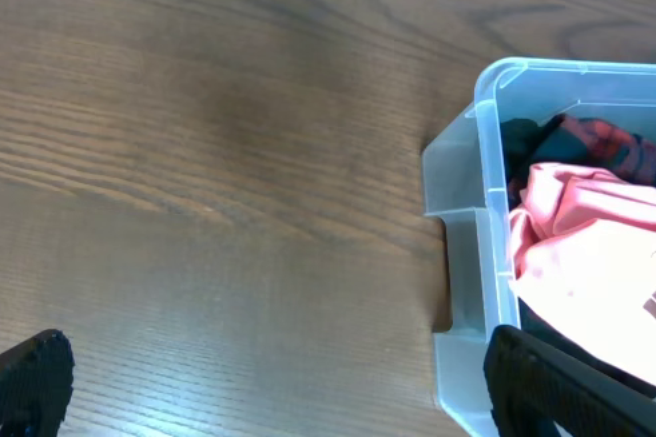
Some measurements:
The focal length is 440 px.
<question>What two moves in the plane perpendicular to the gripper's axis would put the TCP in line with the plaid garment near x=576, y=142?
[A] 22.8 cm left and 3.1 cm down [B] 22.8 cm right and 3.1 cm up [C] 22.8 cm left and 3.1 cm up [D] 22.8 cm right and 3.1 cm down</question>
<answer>D</answer>
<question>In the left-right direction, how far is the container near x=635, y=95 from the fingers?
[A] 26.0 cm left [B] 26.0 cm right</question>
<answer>B</answer>
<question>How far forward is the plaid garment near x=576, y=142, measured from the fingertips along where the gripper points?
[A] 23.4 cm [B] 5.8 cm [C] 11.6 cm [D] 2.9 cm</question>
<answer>A</answer>
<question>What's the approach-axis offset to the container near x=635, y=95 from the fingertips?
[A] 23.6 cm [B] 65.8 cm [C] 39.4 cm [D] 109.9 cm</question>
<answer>A</answer>
